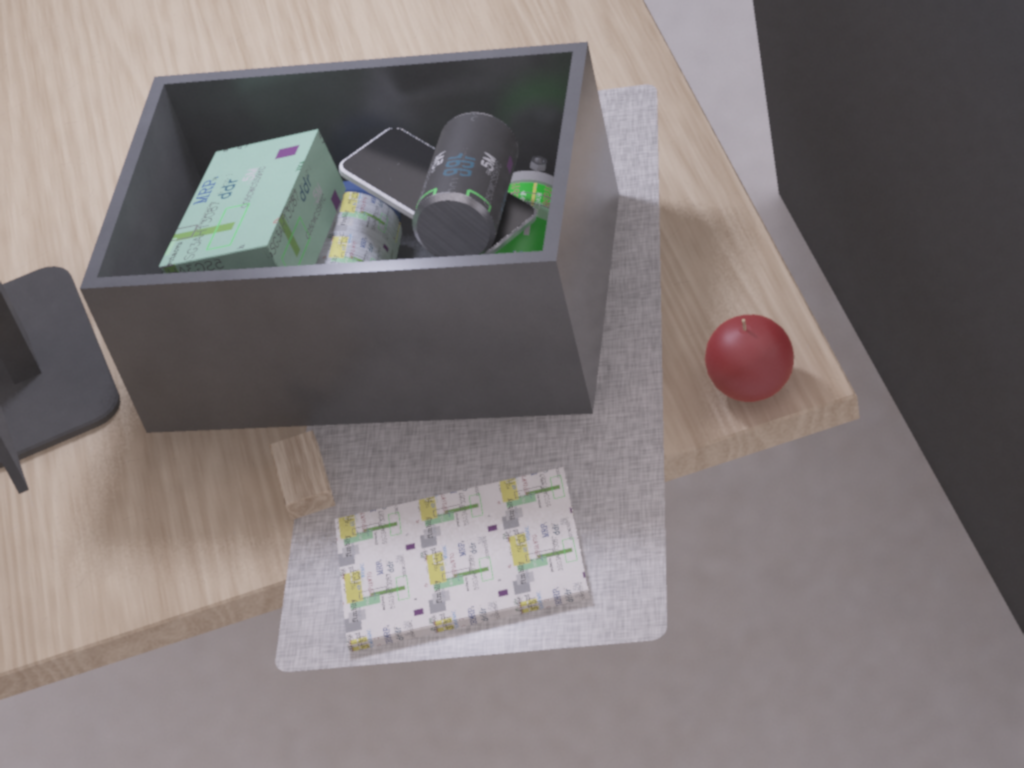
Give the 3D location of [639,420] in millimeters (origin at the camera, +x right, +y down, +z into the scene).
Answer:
(101, 29, 1712)

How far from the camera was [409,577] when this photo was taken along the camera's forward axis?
163.5cm

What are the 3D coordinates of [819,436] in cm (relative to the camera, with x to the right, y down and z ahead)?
(41.4, 7.1, 290.8)

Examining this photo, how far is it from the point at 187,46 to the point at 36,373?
46.3 cm

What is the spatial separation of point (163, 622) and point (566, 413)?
0.357 metres

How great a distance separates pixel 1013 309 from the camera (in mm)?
2225

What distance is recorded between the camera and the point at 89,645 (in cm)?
166.2

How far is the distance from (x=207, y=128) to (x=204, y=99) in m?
0.033

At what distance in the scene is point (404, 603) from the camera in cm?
161.8

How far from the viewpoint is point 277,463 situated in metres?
1.728

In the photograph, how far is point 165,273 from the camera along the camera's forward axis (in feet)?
5.657

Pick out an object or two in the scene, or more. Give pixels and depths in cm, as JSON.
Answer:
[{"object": "block", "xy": [302, 475], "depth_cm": 171.3}, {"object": "book", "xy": [459, 559], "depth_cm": 163.7}]

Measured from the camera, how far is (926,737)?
8.383ft

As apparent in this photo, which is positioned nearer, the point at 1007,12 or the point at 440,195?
the point at 440,195

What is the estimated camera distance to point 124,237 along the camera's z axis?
1.752 metres

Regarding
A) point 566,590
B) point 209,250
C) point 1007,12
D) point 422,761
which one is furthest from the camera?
point 422,761

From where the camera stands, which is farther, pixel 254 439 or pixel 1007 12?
pixel 1007 12

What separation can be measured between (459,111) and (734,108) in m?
1.632
